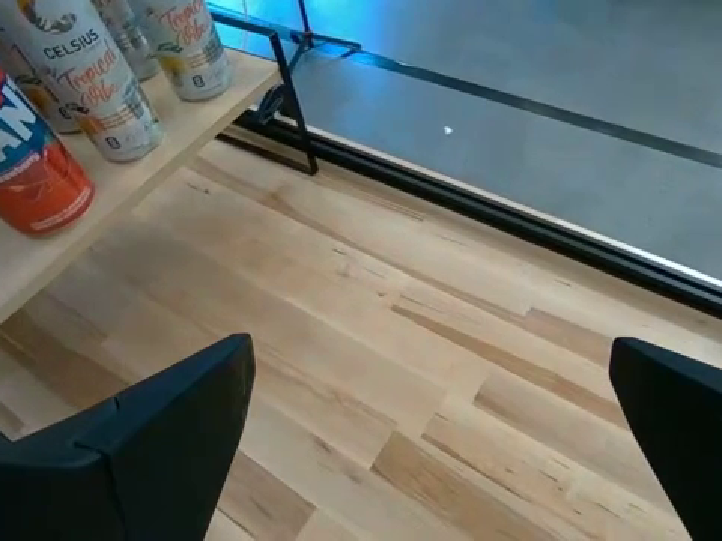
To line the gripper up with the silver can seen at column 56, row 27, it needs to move 23.8 centimeters to the left.
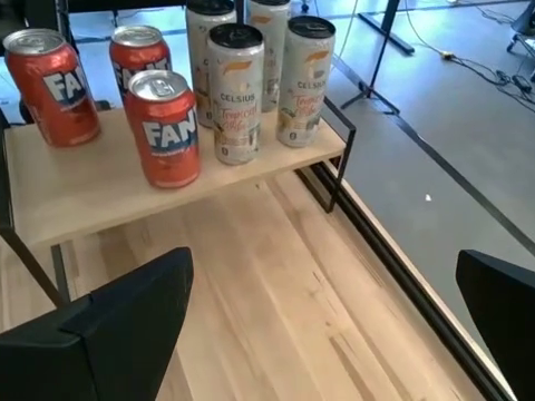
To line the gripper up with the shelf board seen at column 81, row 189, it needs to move 25.5 centimeters to the left.
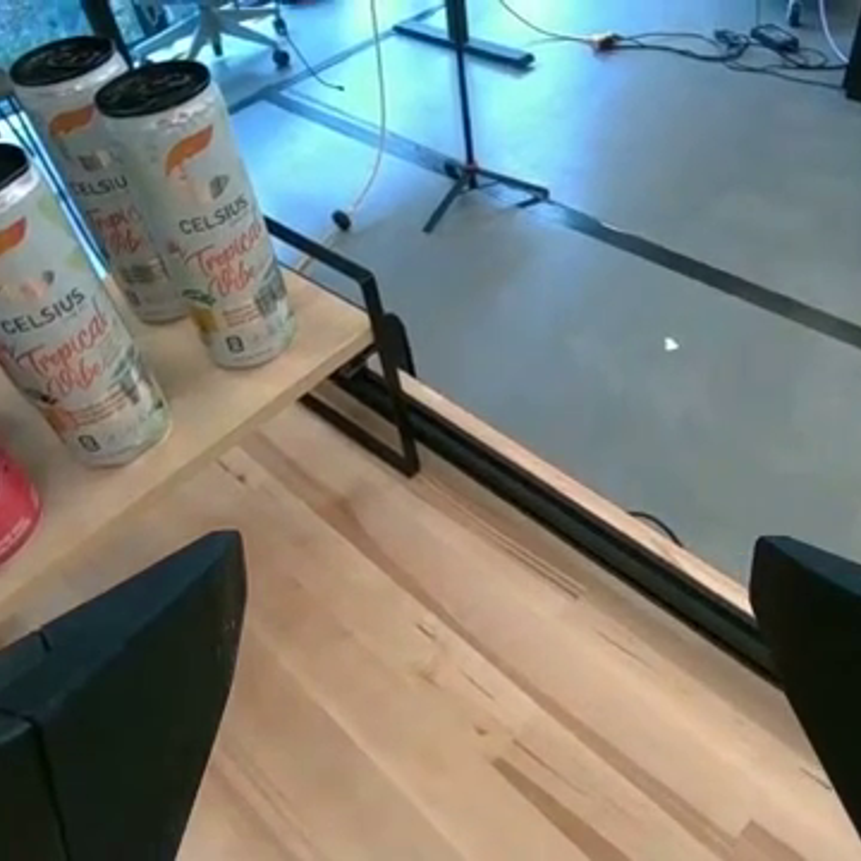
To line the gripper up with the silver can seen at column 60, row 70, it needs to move 20.5 centimeters to the left.
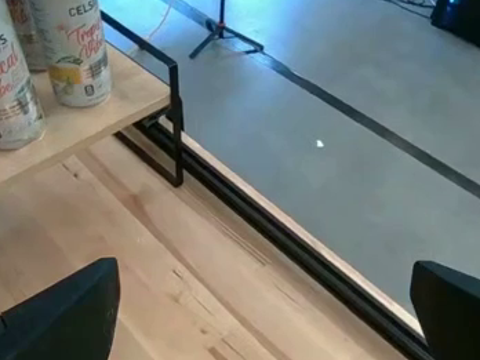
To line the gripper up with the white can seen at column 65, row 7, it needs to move 14.9 centimeters to the left.
